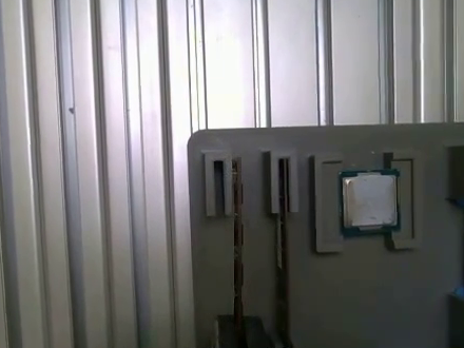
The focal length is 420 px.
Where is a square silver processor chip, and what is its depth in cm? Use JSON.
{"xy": [368, 192], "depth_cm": 24.0}
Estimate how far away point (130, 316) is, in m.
0.26
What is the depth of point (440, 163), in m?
0.25
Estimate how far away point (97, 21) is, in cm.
24.8
